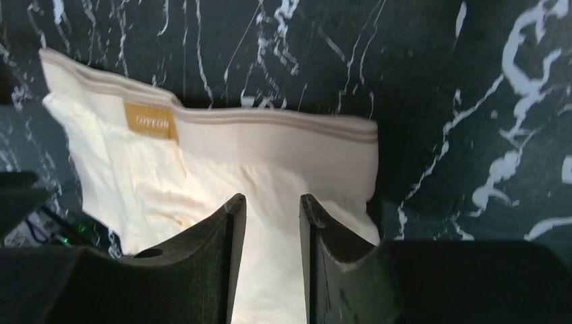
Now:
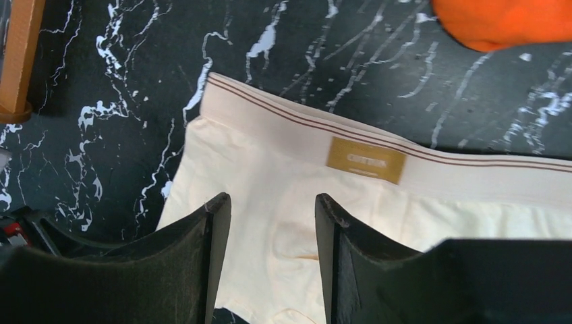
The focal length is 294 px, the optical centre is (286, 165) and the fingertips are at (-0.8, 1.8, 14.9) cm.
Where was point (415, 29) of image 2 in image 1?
out of view
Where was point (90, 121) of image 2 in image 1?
[19, 105]
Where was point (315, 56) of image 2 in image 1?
[89, 8]
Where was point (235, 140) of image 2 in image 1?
[76, 109]
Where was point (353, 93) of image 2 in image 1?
[128, 40]
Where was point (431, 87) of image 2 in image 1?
[175, 15]
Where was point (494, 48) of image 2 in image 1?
out of view
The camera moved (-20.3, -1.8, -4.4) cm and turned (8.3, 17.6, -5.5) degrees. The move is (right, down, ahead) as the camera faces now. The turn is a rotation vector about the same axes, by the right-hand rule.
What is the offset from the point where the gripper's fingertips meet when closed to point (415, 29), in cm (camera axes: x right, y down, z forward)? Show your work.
Same point in image 1: out of view, so can't triangulate
Depth by eye ≈ 18.8 cm
Right of the camera = (x − centre x) × depth / focal length = (415 − 286) × 18.8 / 294 = 8.2 cm
Down from the camera = (y − centre y) × depth / focal length = (29 − 165) × 18.8 / 294 = -8.7 cm
From the fingertips = (right, down, depth) − fingertips = (8.2, -8.7, 18.8) − (-0.8, 1.8, 14.9) = (9.0, -10.5, 3.9) cm
Would the fingertips close on that exact spot? no
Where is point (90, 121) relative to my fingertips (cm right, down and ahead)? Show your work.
Same point in image 1: (19, 105)
Lens distortion: small
Without the rotation = (19, 105) rotated by (-8.3, -17.6, 5.5) degrees = (-194, 91)
Parallax in x = -194 − 90 = -284 px
Pixels from centre = -194 − 286 = -480 px
Depth = (focal length × move right − pixels from centre × move ahead) / parallax = (294 × (-20.3) − (-480) × (-4.4)) / (-284) = (-5968.2 − 2112) / (-284) = -8080.2 / (-284) = 28.5 cm
Right of the camera ≈ -19.3 cm
Down from the camera ≈ -4.2 cm
From the fingertips = (right, down, depth) − fingertips = (-19.3, -4.2, 28.5) − (-0.8, 1.8, 14.9) = (-18.5, -6.0, 13.6) cm
Would the fingertips close on that exact spot? no
